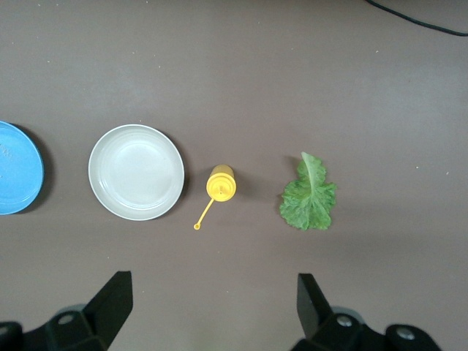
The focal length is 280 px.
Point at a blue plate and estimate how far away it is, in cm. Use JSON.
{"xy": [22, 167], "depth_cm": 59.4}
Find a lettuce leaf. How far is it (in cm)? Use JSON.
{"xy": [306, 206], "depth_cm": 58.3}
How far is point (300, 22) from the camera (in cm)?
54.8
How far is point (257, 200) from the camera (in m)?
0.604
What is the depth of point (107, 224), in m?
0.620
